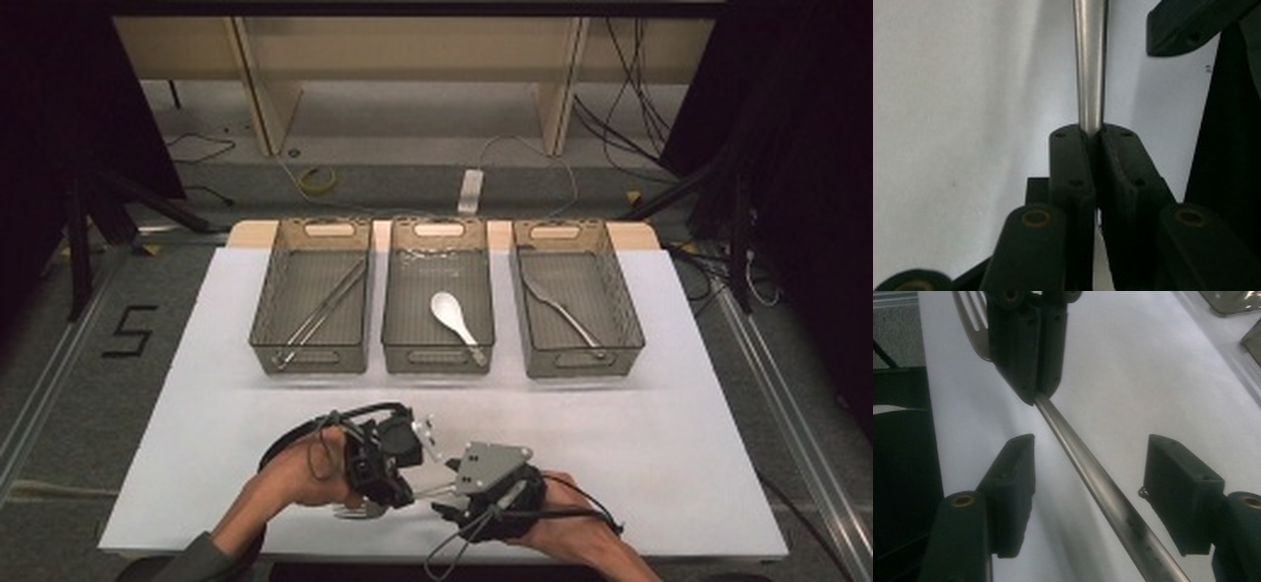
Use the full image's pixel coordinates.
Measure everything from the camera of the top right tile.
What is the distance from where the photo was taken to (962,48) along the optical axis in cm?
13.7

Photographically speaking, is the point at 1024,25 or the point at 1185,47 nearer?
the point at 1185,47

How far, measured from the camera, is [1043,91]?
0.470 ft

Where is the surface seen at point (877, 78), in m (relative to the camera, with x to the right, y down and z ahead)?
(-0.067, -0.023, 0.133)

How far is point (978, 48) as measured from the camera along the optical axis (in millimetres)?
138

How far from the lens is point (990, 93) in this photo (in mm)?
140

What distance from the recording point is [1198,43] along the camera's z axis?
0.314ft

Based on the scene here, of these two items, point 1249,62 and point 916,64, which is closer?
point 916,64

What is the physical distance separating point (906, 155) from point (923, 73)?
3.0cm

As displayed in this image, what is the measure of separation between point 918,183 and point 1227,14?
0.370ft

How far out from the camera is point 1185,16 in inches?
3.71

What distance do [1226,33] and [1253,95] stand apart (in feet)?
0.12

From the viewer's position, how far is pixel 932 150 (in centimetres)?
13.8

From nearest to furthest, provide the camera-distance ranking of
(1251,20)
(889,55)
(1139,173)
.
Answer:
(1139,173)
(889,55)
(1251,20)

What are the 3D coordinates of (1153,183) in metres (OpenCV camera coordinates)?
(0.016, 0.007, 0.072)

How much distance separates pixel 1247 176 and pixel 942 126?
0.16m

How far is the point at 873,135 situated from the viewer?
135mm

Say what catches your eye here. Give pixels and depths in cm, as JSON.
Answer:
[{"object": "metal fork", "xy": [1090, 23], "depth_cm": 8.6}]
